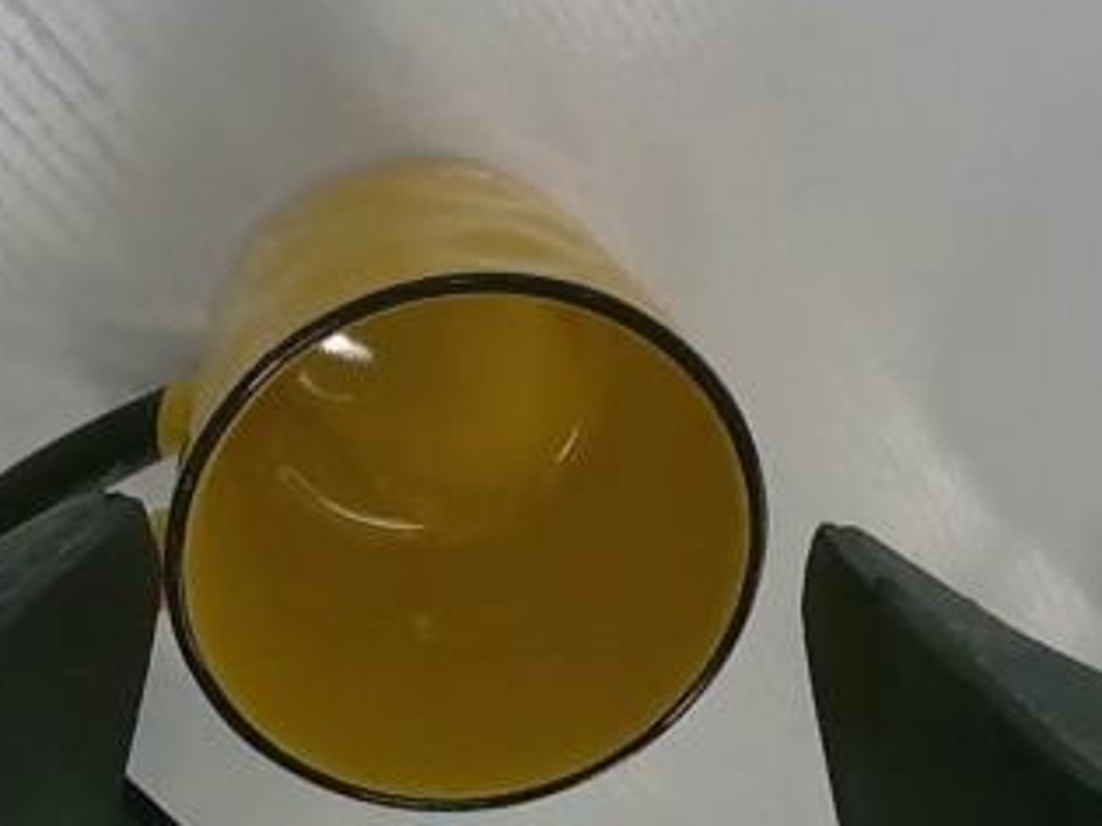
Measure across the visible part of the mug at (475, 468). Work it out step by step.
True size ~ 8.5 cm
Endpoints: (225, 719), (648, 296)
Apparent size = sqrt((648 - 225)**2 + (719 - 296)**2) = 598 px
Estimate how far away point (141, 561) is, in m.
0.145
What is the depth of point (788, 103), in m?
0.268
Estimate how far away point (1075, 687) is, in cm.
9.6
